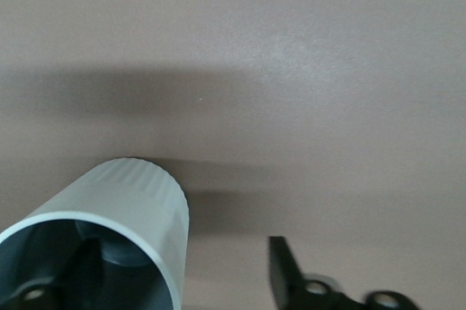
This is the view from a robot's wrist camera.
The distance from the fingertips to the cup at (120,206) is 4.0 centimetres.
